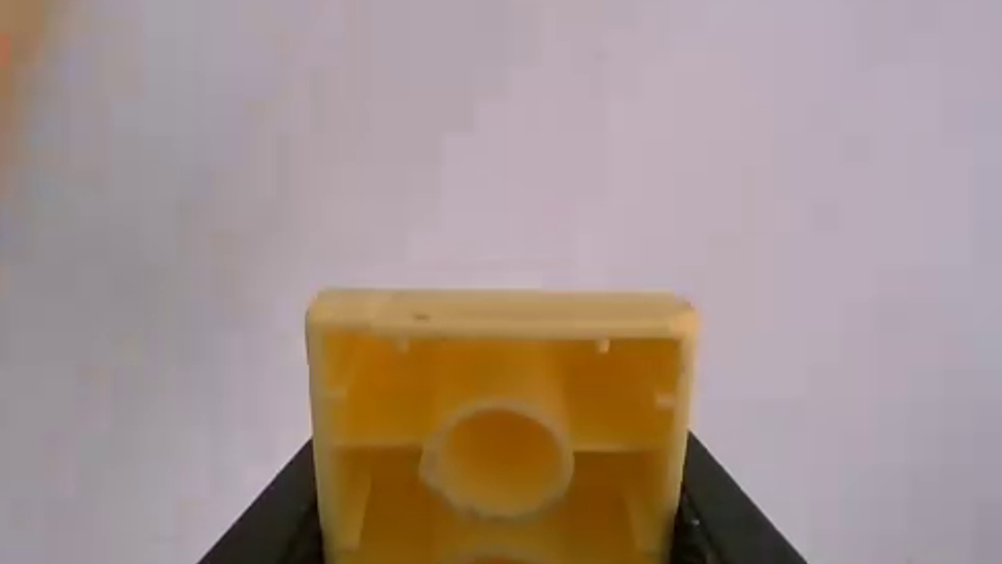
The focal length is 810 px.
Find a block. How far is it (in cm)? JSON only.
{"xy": [501, 430], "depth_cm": 7.3}
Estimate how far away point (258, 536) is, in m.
0.066
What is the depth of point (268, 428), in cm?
24.5
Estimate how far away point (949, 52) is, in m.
0.369
